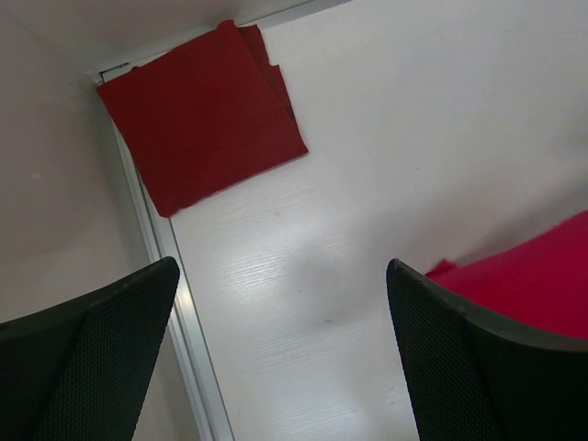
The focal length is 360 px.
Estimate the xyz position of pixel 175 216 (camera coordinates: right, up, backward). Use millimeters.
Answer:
(-176, 11, -537)

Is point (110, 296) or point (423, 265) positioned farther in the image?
point (423, 265)

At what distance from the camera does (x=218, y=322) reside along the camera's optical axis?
0.520m

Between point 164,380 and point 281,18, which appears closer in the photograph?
point 164,380

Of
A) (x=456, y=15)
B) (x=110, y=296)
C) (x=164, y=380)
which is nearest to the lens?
(x=110, y=296)

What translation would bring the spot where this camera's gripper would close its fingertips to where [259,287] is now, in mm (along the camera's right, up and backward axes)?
(-44, -75, -373)

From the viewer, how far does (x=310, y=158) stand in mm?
535

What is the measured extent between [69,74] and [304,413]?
1.891 feet

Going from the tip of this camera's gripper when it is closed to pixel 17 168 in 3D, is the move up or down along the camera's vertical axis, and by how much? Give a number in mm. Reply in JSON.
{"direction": "up", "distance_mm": 71}

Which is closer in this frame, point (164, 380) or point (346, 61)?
point (164, 380)

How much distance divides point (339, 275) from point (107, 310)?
44.2 cm

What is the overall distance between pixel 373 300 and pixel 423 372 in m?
0.420

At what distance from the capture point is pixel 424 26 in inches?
21.42

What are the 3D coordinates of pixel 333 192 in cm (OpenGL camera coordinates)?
(5.7, 4.6, -52.9)

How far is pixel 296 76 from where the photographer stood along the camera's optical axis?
54.7 cm

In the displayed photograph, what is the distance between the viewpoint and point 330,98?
54.2 centimetres

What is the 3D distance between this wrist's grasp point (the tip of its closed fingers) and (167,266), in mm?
44

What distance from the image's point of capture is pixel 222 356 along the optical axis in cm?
51.5

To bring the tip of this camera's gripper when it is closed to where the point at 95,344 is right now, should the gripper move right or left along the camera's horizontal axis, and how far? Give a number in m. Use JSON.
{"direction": "left", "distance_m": 0.043}

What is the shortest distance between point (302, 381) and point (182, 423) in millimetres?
173

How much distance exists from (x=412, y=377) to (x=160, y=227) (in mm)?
490

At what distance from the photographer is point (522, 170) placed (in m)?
0.518

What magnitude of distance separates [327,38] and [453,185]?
292mm

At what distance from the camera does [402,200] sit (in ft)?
1.716

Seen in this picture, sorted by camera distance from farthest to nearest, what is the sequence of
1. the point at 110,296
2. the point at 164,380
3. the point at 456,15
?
the point at 456,15
the point at 164,380
the point at 110,296

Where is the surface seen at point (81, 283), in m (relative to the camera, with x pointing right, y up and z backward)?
(-0.231, -0.065, -0.388)

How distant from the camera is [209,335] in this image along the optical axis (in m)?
0.519
